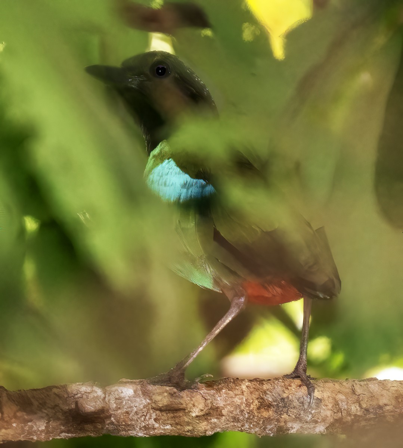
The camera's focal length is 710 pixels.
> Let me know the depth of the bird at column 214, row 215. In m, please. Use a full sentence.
The picture puts the bird at column 214, row 215 at a depth of 0.329 metres.
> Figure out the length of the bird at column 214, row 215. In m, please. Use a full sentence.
In the real world, the longest dimension of the bird at column 214, row 215 is about 0.180 metres.
